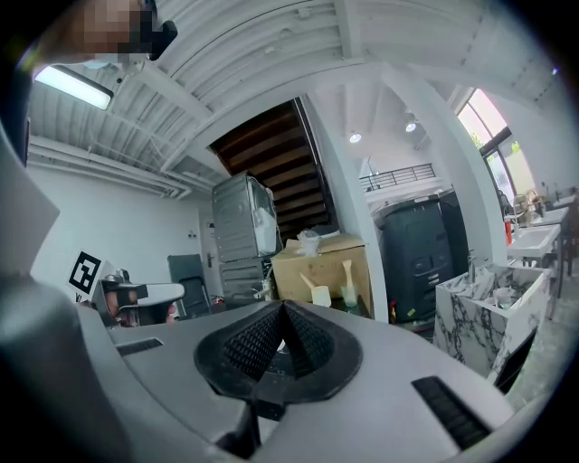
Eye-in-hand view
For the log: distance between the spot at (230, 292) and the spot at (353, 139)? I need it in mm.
It's about 3928mm.
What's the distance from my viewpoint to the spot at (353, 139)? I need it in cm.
Estimated at 283.3cm.
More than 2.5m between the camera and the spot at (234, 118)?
No.
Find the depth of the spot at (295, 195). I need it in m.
The spot at (295, 195) sits about 2.312m away.
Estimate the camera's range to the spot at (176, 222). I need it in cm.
About 210.0cm.
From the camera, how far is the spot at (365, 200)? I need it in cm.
Maybe 85.3cm.
